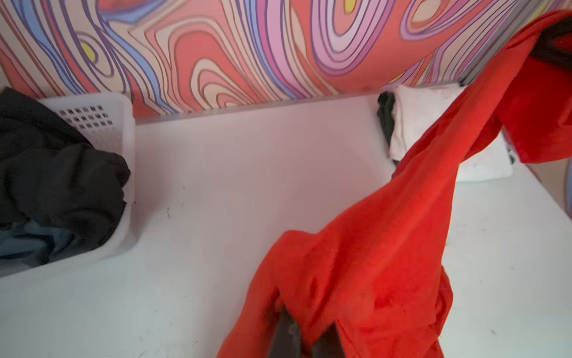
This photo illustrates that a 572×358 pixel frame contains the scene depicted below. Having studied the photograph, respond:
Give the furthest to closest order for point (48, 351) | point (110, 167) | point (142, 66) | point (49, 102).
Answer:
point (142, 66), point (49, 102), point (48, 351), point (110, 167)

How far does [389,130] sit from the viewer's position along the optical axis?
503 millimetres

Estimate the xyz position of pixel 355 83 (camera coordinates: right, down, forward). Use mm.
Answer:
(191, -244, 591)

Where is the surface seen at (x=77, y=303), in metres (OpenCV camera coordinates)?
(-0.297, 0.166, 0.341)

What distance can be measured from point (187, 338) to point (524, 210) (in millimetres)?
681

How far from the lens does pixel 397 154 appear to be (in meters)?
0.47

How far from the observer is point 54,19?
0.36 metres

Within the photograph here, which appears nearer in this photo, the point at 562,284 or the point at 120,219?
the point at 120,219

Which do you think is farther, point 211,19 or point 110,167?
point 211,19

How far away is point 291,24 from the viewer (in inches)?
17.26

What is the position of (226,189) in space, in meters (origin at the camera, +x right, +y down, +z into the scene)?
(-0.112, 0.019, 0.435)

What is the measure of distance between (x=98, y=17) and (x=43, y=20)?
73 millimetres

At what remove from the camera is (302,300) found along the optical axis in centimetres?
7.7

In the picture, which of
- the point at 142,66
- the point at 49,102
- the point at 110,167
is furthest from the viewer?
the point at 142,66

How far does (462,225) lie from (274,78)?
0.50m

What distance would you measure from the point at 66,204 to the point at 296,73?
0.46 m

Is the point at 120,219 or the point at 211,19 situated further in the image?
the point at 211,19

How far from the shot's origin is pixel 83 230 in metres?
0.28

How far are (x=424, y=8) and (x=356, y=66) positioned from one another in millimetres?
174

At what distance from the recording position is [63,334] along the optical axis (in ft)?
1.07

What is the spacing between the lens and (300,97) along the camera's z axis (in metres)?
0.59

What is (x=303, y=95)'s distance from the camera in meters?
0.58

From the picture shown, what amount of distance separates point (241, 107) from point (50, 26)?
0.33 meters
